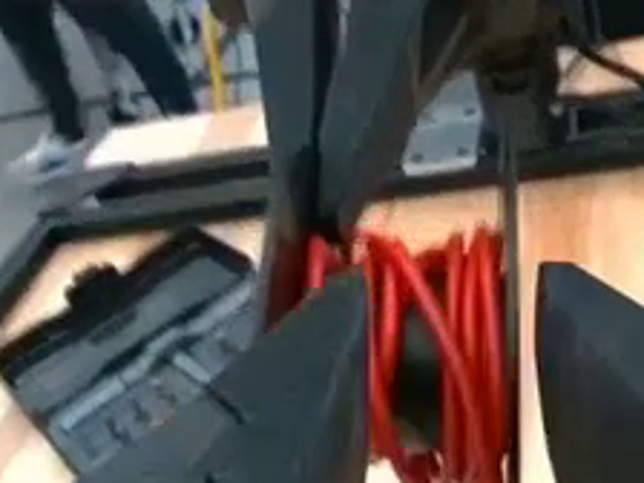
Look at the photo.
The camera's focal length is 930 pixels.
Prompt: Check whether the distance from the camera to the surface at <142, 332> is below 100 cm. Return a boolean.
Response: True

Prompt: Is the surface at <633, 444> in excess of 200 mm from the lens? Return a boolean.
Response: False

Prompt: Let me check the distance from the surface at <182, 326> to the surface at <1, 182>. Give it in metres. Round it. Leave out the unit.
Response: 2.42

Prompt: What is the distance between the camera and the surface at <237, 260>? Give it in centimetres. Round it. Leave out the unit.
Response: 61

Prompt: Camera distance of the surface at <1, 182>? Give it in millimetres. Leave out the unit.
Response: 2811

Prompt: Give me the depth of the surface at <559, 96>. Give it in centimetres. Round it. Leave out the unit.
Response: 60

